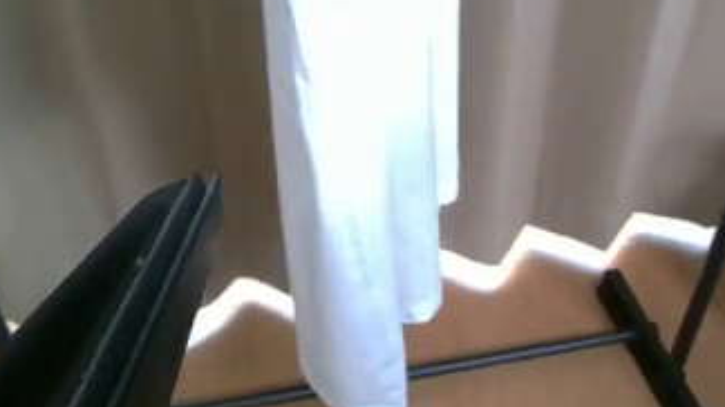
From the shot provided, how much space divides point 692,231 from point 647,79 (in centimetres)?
36.0

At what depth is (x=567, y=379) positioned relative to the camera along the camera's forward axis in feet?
3.322

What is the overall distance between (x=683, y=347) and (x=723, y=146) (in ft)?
1.193

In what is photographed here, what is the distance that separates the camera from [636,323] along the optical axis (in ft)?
3.436

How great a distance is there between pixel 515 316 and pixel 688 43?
1.555ft

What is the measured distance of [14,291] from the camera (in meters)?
1.078

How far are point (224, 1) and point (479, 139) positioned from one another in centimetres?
38.8

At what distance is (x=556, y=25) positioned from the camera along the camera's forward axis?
36.93 inches

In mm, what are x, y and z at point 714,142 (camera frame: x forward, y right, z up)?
(1100, 556, 98)

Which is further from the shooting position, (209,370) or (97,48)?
(209,370)

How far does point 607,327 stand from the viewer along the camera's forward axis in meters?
1.083

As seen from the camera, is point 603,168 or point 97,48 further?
point 603,168

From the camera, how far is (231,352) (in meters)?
1.087

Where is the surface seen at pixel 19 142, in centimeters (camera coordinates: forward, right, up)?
(93.7, -41.8, 7.5)

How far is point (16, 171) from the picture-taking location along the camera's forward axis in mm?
961

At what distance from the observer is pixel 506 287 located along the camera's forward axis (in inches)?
46.09

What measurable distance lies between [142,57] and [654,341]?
783 mm

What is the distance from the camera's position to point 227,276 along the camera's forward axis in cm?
112.9

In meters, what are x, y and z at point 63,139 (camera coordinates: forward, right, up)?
(0.950, -0.369, 0.079)

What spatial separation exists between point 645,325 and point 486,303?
0.246m
